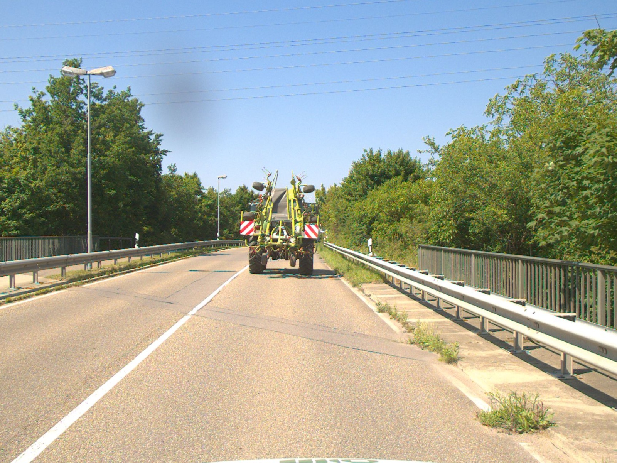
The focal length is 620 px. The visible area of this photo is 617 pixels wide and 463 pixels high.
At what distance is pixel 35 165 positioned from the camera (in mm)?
32300

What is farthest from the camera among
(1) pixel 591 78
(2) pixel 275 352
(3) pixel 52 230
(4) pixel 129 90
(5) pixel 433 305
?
(4) pixel 129 90

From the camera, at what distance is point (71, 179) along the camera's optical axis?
101ft

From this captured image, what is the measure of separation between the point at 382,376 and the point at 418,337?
234 cm

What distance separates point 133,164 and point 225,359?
118 feet

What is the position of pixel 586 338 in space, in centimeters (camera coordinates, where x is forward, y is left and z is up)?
(552, -244, -89)

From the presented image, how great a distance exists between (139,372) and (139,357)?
768 millimetres

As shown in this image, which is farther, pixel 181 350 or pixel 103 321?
pixel 103 321

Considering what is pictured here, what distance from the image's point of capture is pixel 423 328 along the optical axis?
28.5 ft

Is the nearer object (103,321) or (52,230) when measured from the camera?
(103,321)

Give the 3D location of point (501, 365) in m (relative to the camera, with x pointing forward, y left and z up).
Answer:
(6.98, -2.15, -1.42)

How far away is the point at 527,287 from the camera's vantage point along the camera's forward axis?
9.99 metres

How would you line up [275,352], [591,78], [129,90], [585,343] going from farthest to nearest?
1. [129,90]
2. [591,78]
3. [275,352]
4. [585,343]

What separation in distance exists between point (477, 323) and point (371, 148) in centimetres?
3252

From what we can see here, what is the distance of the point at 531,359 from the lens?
7242mm

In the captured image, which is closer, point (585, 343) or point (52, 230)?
point (585, 343)

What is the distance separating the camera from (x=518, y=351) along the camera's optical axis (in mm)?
7622

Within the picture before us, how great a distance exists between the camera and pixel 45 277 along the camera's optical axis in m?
18.1

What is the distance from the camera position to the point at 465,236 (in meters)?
18.9

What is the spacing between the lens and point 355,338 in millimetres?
9019

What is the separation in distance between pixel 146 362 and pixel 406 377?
2.95m

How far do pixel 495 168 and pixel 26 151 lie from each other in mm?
26580

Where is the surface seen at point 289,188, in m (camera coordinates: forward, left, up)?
(19.85, 0.63, 1.30)
